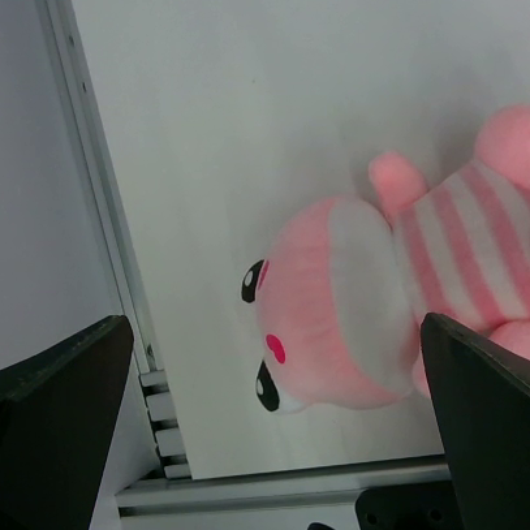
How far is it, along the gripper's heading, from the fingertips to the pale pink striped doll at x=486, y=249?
6.7 centimeters.

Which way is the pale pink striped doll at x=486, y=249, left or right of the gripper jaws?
Right.

